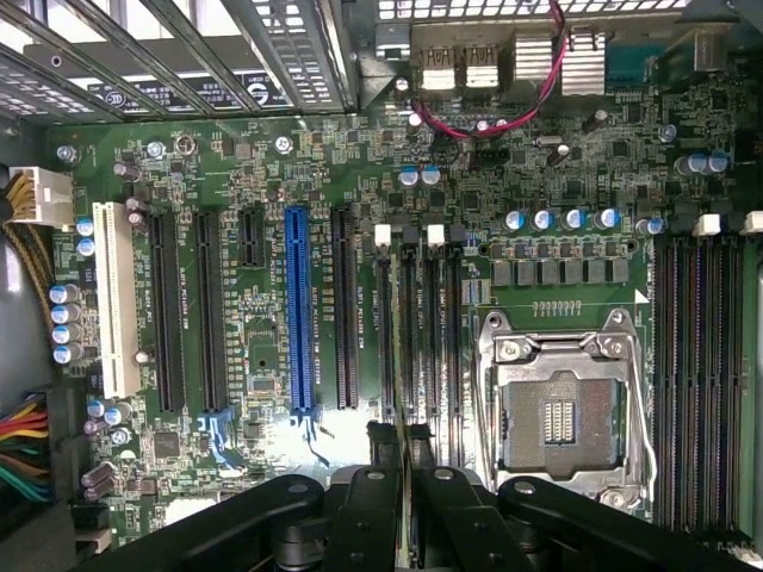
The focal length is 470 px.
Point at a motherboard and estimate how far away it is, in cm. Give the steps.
Pixel: (324, 277)
Opposite edges: (81, 328), (753, 301)
Size in pixels = sqrt((753 - 81)^2 + (328 - 301)^2) = 673 px
Physical size: about 30.9 cm
Distance from the camera = focal length * physical size / size in pixels = 470 * 30.9 / 673 = 21.6 cm
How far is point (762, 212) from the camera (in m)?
0.193
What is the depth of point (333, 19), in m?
0.133
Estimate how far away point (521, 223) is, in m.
0.204
